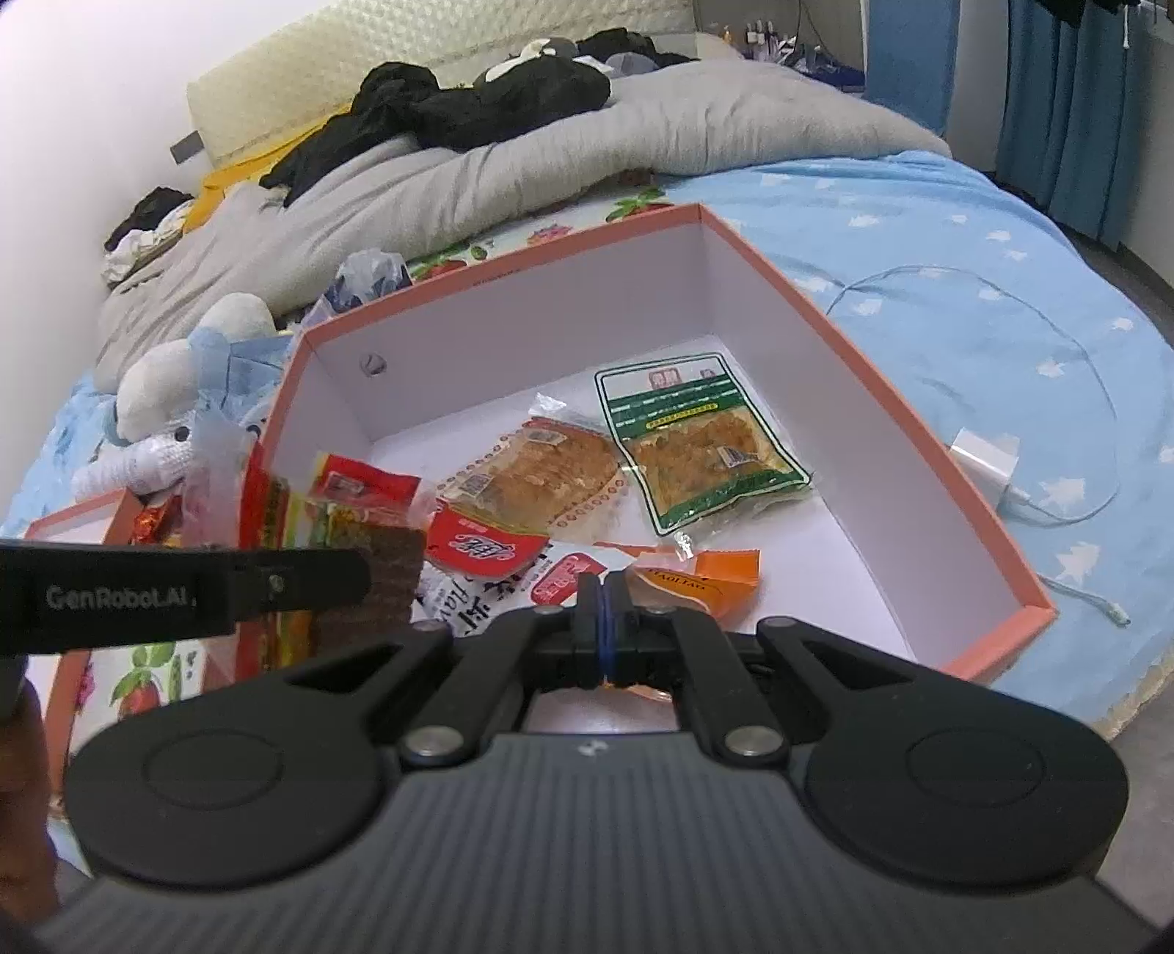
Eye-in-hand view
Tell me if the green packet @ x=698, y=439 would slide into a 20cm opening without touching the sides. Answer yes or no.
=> yes
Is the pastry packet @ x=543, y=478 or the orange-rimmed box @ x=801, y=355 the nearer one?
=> orange-rimmed box
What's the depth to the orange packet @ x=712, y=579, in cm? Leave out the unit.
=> 25.8
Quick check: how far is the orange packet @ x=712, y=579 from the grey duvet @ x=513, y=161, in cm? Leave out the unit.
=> 60.3
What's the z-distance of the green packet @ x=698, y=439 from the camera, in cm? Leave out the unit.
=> 34.7
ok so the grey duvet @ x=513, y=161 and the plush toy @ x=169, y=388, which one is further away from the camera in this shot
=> grey duvet
